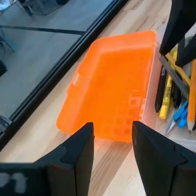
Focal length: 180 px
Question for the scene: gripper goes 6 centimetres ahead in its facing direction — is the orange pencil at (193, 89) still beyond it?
yes
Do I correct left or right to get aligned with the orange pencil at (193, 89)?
right
